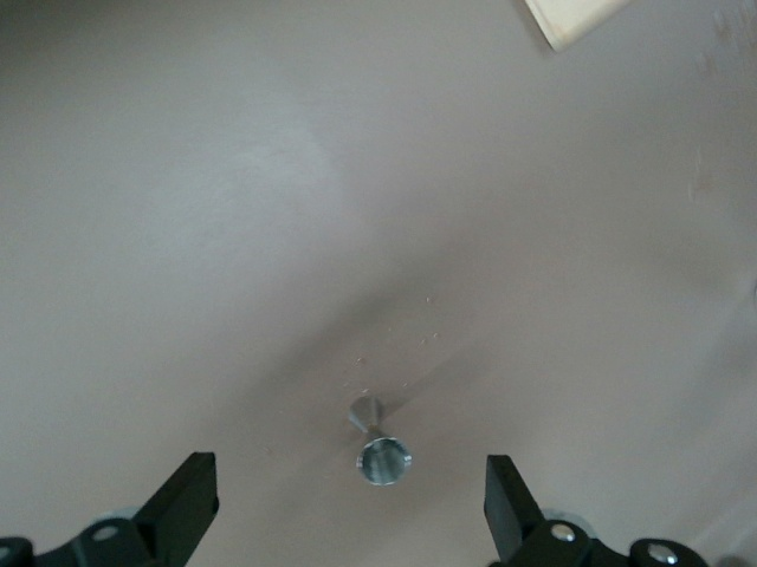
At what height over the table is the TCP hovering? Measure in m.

0.351

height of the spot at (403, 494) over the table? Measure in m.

0.000

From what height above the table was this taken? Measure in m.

0.504

